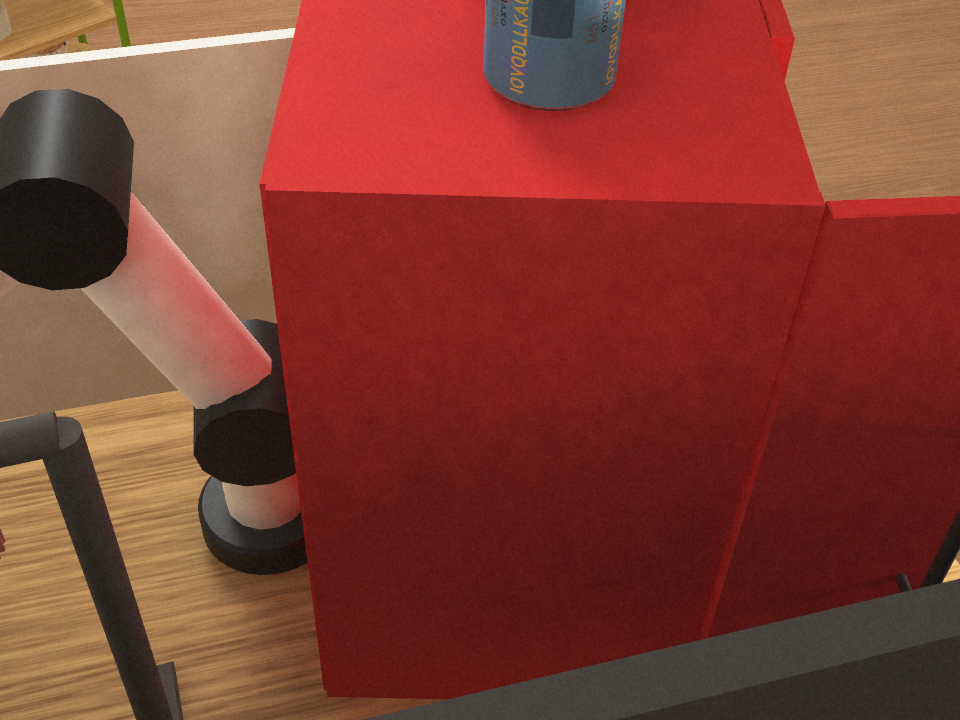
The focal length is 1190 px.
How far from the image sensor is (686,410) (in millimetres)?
697

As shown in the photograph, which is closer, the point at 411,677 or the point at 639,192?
the point at 639,192

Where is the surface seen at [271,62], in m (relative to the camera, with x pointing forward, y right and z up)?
(1.344, -0.236, 0.337)

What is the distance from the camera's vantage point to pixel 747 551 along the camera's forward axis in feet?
2.568

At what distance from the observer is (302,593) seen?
1003mm

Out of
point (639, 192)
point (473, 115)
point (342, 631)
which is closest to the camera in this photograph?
point (639, 192)

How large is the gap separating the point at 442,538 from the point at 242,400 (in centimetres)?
20.1

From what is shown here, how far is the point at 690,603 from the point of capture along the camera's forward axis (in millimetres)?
839

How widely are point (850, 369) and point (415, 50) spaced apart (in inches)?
12.06

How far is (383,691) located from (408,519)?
0.730ft

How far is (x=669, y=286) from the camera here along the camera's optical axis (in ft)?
2.062

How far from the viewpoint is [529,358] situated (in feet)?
2.190

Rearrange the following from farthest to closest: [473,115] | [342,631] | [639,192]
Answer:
[342,631] → [473,115] → [639,192]

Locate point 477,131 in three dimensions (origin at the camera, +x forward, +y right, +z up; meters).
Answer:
(0.628, -0.001, 0.121)

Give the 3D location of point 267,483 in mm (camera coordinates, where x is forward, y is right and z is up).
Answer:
(942, -169, -98)

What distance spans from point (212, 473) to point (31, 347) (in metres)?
0.724

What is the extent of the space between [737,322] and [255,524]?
0.510 meters

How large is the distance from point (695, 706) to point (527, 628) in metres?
0.492

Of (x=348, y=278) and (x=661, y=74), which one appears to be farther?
(x=661, y=74)

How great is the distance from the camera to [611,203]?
59.0cm

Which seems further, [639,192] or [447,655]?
[447,655]

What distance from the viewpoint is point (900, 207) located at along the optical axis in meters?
0.591

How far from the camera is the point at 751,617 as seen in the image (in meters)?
0.842
